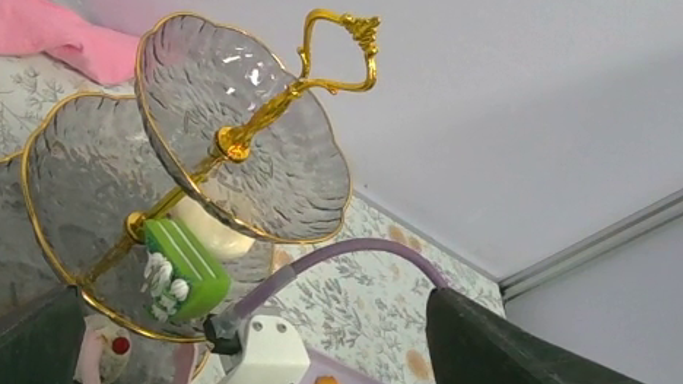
Q: If this image were split down the middle into two tiles, which tile would hold the green cake at <187, 278>, right or left?
A: Left.
Q: After exchanging the two side halves of this picture, would the right half contain the green cake at <187, 278>?
A: Yes.
